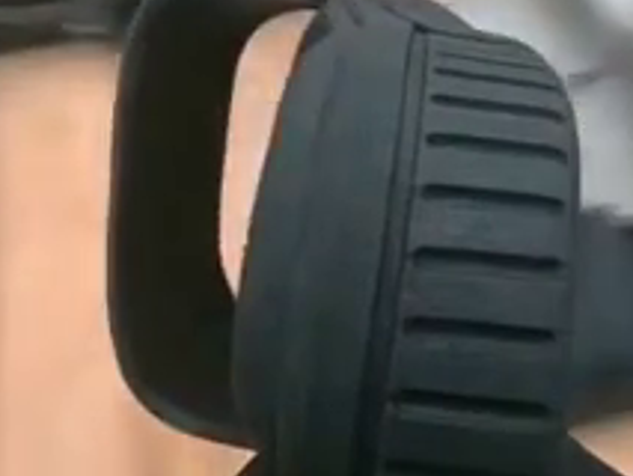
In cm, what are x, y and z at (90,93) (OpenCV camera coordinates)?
(-18.7, -11.8, 79.6)

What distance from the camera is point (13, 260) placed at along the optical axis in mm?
706

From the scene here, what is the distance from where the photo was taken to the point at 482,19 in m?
0.551

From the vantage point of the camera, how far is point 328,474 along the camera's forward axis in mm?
75

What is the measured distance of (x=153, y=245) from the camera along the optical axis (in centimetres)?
17.3

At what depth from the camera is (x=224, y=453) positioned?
60.3 centimetres

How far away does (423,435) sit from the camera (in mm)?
73

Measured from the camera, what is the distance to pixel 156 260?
0.172 m

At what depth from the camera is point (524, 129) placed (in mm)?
82

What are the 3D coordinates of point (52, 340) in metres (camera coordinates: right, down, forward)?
(-0.183, 0.071, 0.662)

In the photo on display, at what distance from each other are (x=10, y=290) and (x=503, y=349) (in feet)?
2.167

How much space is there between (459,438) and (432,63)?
0.035 meters

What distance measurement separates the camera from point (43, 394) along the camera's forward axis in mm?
640

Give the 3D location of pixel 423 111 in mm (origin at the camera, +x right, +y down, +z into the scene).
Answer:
(9, -11, 84)
